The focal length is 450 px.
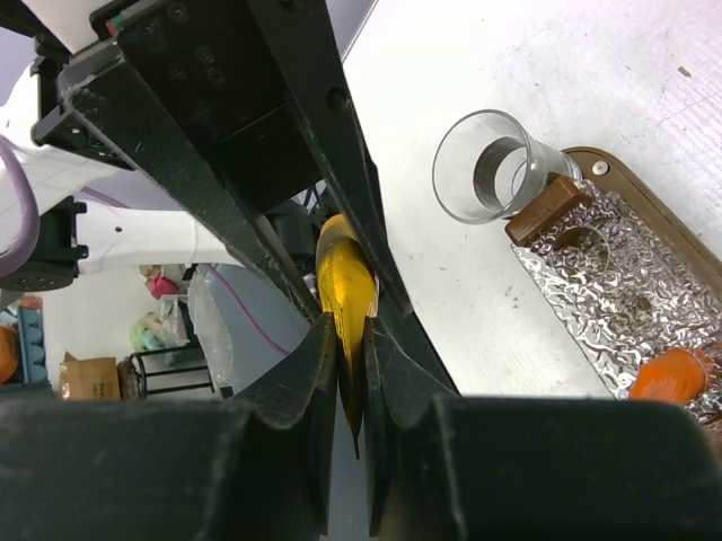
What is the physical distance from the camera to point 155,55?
129mm

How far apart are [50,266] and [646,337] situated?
483mm

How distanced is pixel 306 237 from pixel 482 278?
0.708ft

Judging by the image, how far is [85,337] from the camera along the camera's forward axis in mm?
2355

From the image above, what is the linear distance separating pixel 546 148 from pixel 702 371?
180mm

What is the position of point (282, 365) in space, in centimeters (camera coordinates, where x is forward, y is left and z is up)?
(9.7, 1.7, -2.1)

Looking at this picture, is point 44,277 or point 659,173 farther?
point 44,277

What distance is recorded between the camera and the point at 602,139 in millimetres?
386

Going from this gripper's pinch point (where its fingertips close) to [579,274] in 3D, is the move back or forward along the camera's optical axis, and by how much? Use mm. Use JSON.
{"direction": "forward", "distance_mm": 158}

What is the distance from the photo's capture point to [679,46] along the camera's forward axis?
1.130 ft

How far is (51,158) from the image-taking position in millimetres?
266

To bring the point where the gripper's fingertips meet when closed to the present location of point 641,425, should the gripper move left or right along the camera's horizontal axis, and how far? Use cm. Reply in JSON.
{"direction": "right", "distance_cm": 2.4}

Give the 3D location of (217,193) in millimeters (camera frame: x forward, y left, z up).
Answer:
(146, 47, 25)

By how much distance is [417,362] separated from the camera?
544 millimetres

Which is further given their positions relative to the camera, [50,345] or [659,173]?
[50,345]

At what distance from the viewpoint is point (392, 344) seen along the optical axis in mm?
113

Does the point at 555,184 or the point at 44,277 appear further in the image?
the point at 44,277

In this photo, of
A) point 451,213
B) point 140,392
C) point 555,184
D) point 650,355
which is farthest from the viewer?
point 140,392

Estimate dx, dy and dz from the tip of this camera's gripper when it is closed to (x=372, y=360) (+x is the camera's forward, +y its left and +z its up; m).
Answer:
(-0.049, -0.006, -0.002)

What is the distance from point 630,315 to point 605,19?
27.1 centimetres

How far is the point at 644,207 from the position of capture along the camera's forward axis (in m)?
0.337

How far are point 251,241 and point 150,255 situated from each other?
0.358 m

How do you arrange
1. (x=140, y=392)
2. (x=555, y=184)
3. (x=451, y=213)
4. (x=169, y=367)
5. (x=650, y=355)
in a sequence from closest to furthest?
(x=650, y=355)
(x=555, y=184)
(x=451, y=213)
(x=140, y=392)
(x=169, y=367)

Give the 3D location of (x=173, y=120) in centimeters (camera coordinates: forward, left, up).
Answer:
(13.2, 5.5, 4.5)

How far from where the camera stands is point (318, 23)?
0.131 metres

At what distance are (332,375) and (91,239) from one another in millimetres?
418

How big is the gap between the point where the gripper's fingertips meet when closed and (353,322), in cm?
1.7
